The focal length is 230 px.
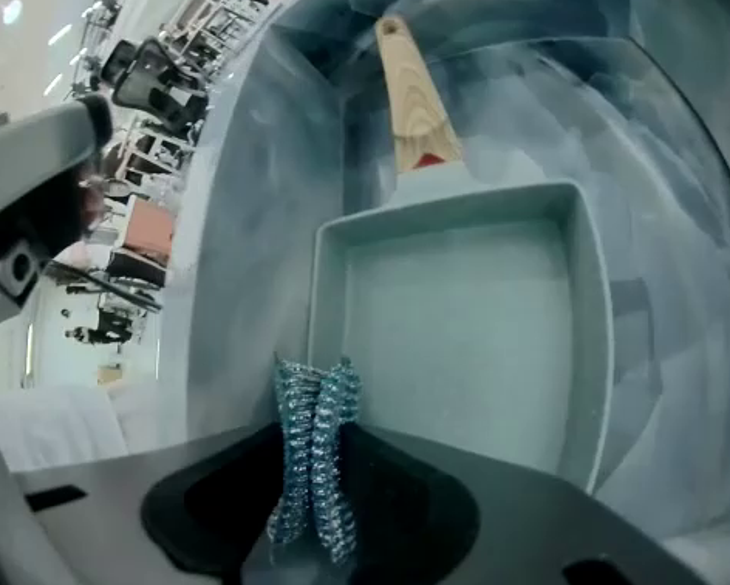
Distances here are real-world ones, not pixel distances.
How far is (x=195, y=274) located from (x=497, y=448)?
19.1cm

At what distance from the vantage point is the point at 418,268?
0.16m

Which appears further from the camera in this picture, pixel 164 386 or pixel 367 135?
pixel 367 135

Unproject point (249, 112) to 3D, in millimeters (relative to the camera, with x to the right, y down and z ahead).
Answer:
(-67, -117, 117)

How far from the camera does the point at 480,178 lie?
6.30 inches

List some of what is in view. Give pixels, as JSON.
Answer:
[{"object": "blue coiled-mesh scrubber", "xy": [316, 458]}]

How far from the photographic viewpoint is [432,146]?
13.2 cm

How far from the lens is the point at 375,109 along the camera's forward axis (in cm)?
21.5

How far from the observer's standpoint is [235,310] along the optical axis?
10.2 cm

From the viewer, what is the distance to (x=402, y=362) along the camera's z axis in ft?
0.51

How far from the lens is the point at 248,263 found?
11.1 centimetres

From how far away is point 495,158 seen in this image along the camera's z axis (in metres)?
0.16

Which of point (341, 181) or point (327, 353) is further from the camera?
point (341, 181)

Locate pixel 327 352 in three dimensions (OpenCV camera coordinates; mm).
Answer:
(-25, 41, 155)

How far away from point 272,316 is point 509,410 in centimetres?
15.1

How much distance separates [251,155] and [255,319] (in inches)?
3.81

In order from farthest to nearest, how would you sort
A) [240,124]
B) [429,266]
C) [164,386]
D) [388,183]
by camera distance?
[388,183] > [429,266] > [240,124] > [164,386]

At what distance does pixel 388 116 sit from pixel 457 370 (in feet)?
0.76
